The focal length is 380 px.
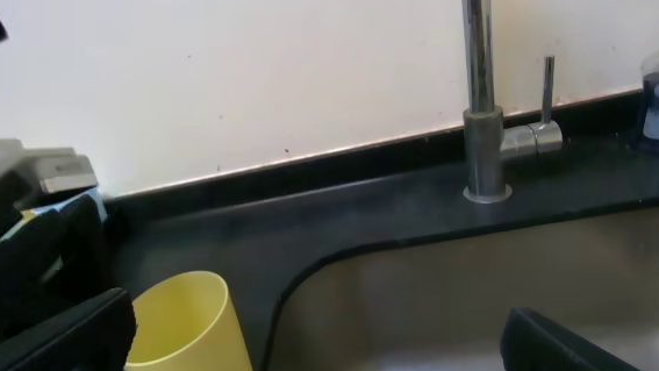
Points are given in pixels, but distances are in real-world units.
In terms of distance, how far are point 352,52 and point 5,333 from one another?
39.5 cm

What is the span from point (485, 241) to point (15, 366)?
364mm

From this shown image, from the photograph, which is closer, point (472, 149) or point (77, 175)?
point (77, 175)

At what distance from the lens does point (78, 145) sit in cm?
50.1

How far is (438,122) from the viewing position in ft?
1.548

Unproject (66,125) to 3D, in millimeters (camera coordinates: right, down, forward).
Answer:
(-347, -80, 488)

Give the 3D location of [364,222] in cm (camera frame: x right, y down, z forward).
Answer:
(3.7, 4.0, 41.1)

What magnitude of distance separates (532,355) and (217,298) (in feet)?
0.699

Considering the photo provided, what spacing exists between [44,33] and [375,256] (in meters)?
0.464

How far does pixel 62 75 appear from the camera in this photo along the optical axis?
18.14 inches

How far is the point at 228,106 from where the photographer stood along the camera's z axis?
1.549ft

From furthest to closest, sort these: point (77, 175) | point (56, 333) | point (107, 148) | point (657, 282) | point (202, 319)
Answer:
point (107, 148) → point (657, 282) → point (202, 319) → point (77, 175) → point (56, 333)

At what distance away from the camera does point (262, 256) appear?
39.7 cm

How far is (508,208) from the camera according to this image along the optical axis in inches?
14.92

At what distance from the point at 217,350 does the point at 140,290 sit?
22.6 centimetres

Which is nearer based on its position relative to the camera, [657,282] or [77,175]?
[77,175]

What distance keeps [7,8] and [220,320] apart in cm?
47.3

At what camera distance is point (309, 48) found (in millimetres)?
440

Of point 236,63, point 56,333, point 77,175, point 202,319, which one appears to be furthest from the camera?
point 236,63

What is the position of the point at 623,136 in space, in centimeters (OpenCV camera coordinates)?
(34.3, -5.7, 45.2)

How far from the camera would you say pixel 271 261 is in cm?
38.7

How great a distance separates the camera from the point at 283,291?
34.3 centimetres

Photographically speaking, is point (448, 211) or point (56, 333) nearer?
point (56, 333)
